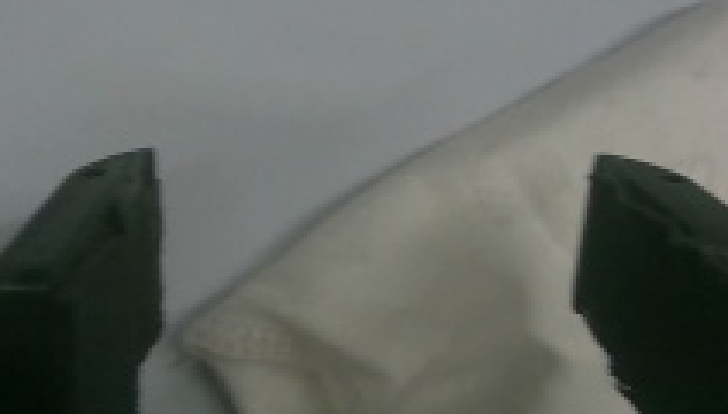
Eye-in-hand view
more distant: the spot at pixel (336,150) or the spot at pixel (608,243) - The spot at pixel (336,150)
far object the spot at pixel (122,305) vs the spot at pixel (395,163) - The spot at pixel (395,163)
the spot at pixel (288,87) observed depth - 14 cm
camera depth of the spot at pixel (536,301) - 10 cm
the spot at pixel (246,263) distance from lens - 12 cm
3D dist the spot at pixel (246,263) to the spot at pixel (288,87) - 4 cm
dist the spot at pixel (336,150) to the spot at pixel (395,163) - 1 cm
